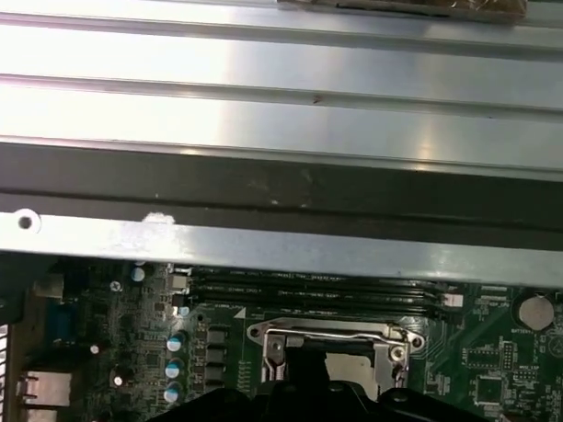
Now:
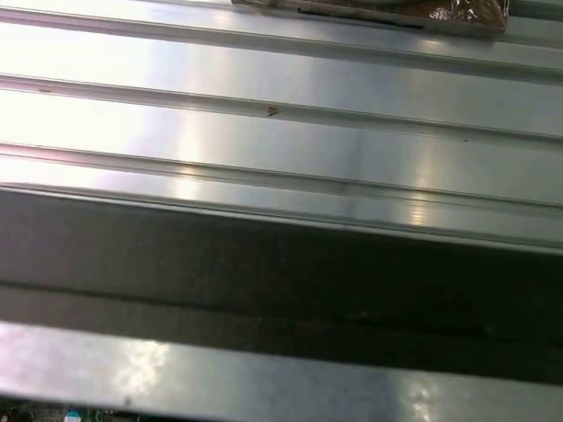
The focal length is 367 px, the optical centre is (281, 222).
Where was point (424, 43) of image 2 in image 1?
[451, 31]
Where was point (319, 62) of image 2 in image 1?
[357, 53]
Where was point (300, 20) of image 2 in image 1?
[338, 15]
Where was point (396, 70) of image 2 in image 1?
[426, 56]
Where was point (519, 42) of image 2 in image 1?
[537, 25]
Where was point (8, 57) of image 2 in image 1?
[85, 61]
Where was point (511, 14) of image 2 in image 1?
[531, 0]
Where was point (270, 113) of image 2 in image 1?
[314, 101]
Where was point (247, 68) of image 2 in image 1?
[294, 61]
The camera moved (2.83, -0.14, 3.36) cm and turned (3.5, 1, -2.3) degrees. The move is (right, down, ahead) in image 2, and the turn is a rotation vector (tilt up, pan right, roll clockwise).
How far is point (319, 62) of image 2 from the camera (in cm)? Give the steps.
Match in image 1: (357, 53)
Lens distortion: small
With the camera's turn undone = (357, 53) rotated by (-3.5, -1, 2.3) degrees = (355, 83)
Parallax in x = 355 - 319 = 36 px
Pixels from centre = 355 - 281 = 74 px
Depth = (focal length * move right - pixels from centre * move ahead) / parallax = (367 * 2.83 - 74 * 3.36) / 36 = (1038.61 - 248.64) / 36 = 789.97 / 36 = 21.9 cm
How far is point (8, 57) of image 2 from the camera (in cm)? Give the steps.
Match in image 1: (85, 61)
Lens distortion: small
With the camera's turn undone = (85, 61) rotated by (-3.5, -1, 2.3) degrees = (88, 78)
Parallax in x = 88 - 8 = 80 px
Pixels from centre = 88 - 281 = -193 px
Depth = (focal length * move right - pixels from centre * move ahead) / parallax = (367 * 2.83 - (-193) * 3.36) / 80 = (1038.61 - (-648.48)) / 80 = 1687.09 / 80 = 21.1 cm
